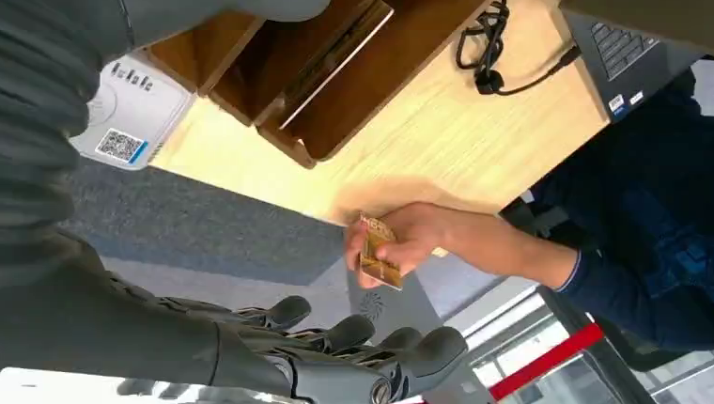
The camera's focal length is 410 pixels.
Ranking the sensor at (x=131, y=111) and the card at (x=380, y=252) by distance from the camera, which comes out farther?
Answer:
The card sits farther back.
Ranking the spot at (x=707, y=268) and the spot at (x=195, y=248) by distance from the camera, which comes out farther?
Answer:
The spot at (x=195, y=248) sits farther back.
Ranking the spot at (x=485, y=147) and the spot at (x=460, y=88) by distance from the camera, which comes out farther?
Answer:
The spot at (x=485, y=147) sits farther back.
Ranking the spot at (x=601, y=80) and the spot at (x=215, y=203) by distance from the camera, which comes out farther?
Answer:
The spot at (x=215, y=203) sits farther back.
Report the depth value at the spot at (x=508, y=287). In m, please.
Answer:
Roughly 3.355 m.
